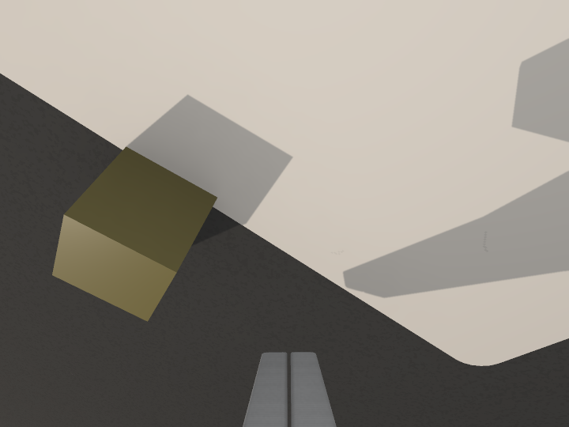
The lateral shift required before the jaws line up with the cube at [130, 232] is 3 cm left.
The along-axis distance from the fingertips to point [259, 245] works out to 2 cm.
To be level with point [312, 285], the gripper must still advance 2 cm.
